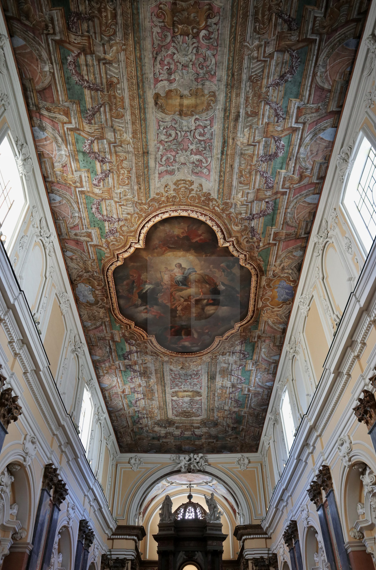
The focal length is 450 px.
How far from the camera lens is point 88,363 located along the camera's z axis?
1570 centimetres

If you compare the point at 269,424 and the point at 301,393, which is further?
the point at 269,424

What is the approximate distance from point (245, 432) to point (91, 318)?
33.3ft

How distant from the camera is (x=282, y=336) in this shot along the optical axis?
50.3ft

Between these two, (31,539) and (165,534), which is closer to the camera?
(31,539)

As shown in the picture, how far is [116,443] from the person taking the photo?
21.1 meters

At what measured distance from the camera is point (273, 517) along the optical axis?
17.9 metres

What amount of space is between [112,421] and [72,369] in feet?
22.2

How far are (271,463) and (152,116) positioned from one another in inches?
602

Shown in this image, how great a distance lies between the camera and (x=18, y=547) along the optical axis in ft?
31.2

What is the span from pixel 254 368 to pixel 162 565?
520 inches

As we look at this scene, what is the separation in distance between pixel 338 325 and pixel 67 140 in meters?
7.33

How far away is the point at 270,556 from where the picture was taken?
18.5 m

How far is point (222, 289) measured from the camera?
14.0 m

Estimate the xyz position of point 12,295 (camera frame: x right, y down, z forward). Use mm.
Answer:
(-3302, 207, 8542)

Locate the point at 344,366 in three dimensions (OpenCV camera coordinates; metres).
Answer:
(3.40, 1.76, 9.70)

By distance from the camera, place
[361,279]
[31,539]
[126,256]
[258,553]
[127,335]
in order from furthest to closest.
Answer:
[258,553] → [127,335] → [126,256] → [31,539] → [361,279]

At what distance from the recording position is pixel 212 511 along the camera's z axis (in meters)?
24.5

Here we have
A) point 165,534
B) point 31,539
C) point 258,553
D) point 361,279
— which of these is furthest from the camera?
point 165,534

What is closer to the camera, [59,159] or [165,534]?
[59,159]

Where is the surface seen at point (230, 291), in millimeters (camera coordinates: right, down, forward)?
(1334, 202, 14077)

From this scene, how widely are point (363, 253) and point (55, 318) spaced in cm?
796

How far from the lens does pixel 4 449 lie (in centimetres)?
867
